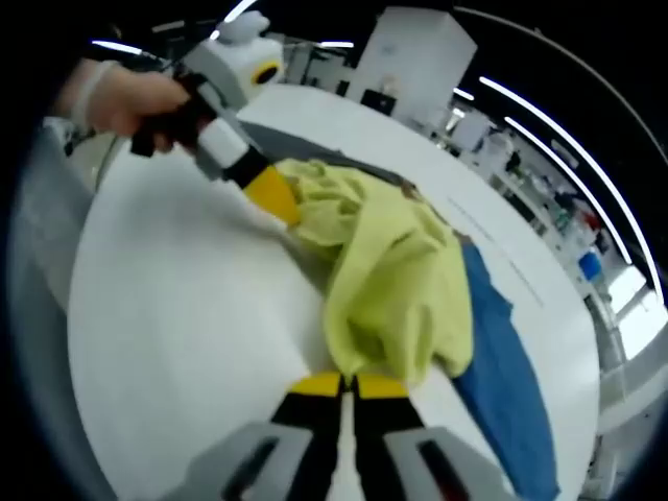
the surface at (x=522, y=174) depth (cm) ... 356.8
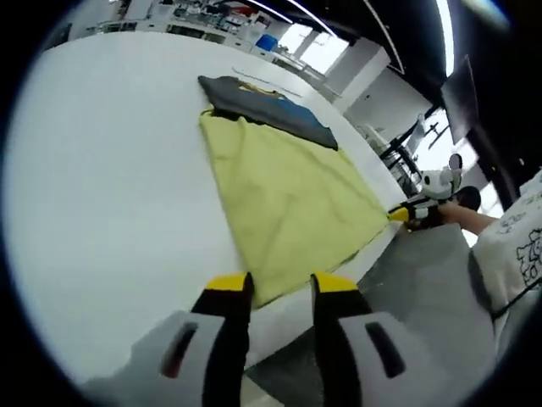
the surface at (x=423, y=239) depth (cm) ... 29.2
